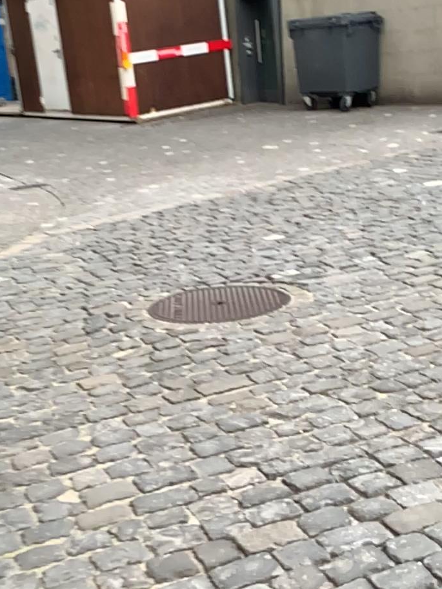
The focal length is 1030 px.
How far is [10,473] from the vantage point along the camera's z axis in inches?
134

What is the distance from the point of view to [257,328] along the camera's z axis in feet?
15.4

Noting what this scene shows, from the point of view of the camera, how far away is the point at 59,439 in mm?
3641

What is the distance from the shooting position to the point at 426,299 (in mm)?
4826

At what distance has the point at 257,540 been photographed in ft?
9.28

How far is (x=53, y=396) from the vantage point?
4079 mm

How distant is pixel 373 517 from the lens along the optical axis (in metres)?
2.89
